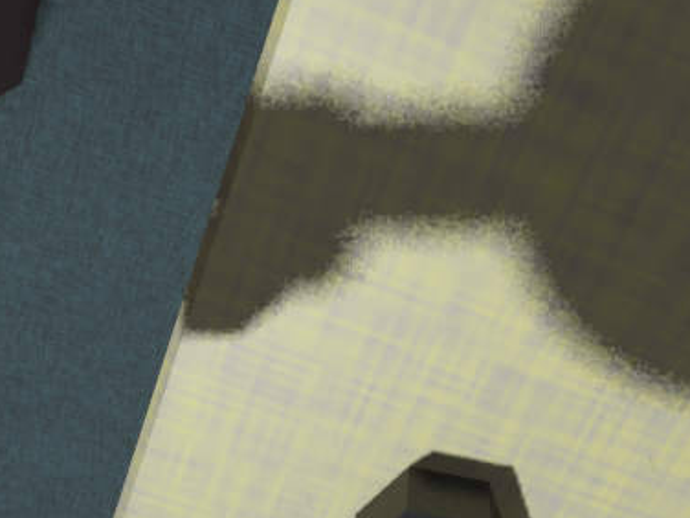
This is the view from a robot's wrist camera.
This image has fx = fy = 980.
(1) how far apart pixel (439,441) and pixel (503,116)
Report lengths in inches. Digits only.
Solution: 2.3
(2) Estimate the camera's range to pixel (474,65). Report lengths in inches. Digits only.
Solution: 5.8
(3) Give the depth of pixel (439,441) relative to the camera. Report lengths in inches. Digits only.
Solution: 6.8
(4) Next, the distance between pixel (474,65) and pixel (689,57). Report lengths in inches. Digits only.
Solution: 1.2
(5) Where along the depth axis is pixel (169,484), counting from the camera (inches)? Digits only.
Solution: 7.1
